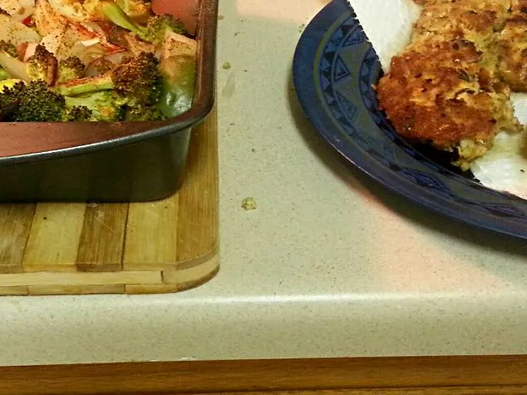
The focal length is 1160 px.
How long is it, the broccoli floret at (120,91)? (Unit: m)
0.051m
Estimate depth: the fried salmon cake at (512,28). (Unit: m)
0.715m
